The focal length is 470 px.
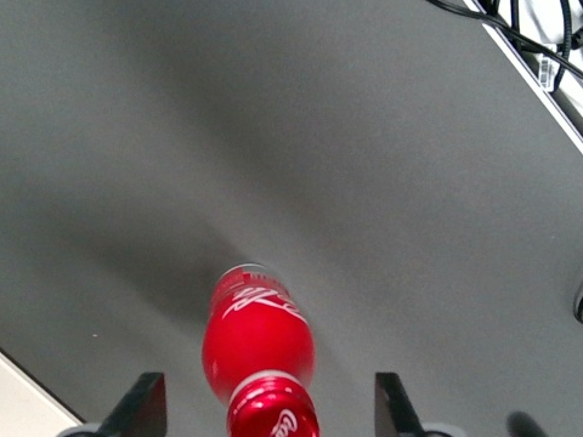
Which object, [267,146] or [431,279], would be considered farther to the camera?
[431,279]

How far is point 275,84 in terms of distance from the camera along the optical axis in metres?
0.311

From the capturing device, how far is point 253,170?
12.25 inches

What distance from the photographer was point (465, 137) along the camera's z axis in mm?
333

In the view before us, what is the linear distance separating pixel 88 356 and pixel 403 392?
0.243 m

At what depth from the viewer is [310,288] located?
32.0 centimetres

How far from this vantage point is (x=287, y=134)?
31.4cm

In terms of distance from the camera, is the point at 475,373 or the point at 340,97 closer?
the point at 340,97

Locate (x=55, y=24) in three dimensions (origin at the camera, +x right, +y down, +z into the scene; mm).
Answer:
(-145, -119, 289)

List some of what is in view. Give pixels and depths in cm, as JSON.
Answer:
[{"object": "red cap", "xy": [271, 430], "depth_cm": 13.5}]

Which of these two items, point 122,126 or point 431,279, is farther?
point 431,279

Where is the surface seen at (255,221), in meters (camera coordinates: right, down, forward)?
(-0.024, 0.002, 0.313)

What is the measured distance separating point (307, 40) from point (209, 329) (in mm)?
203

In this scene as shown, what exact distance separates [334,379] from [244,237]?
119 mm

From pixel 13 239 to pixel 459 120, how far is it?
0.306 metres

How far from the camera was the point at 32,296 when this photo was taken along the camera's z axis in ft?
0.961

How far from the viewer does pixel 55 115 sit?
29.1 centimetres

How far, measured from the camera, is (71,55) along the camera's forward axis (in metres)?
0.291
